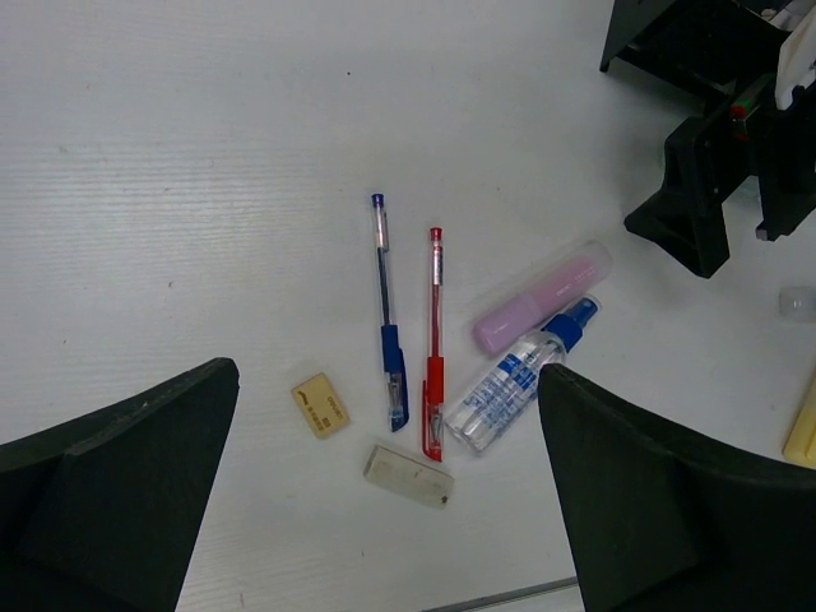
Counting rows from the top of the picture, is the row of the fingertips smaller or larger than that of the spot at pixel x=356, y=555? The row number is smaller for the fingertips.
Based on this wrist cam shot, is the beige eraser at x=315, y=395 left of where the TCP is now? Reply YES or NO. YES
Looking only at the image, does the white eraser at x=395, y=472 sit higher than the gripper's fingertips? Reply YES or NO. NO.
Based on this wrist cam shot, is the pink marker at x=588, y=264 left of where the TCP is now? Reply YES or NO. NO
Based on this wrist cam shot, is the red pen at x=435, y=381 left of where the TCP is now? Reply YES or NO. NO
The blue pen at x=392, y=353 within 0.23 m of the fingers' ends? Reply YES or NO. YES
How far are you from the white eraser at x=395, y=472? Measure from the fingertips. 17 cm from the fingertips.
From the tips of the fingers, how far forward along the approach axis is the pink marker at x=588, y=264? Something like 17 cm.
